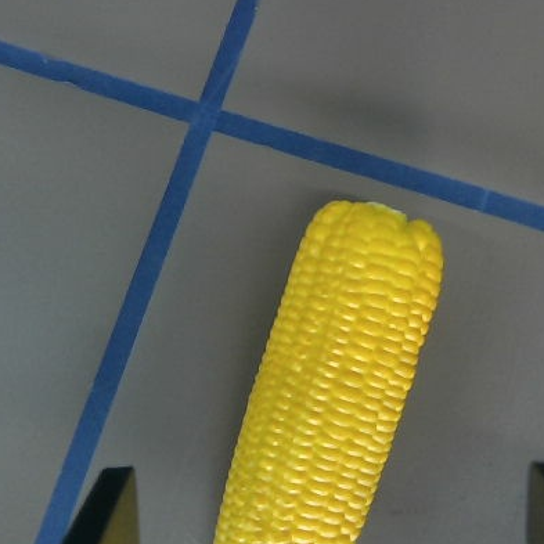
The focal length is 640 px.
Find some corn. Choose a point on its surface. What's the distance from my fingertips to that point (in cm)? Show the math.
Where the fingertips would meet: at (326, 479), depth ≈ 16.0 cm
Corn: at (335, 375), depth ≈ 20.0 cm
Ahead = object depth - fingertip depth = 20.0 - 16.0 = 4.0 cm
Right of the fingertips ≈ 0.6 cm
Down from the fingertips ≈ -1.8 cm
Distance = √(ahead² + right² + down²) = √(4.0² + 0.6² + (-1.8)²) = 4.4 cm
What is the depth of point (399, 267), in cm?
20.5
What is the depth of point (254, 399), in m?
0.215
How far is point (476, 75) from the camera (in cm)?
26.2
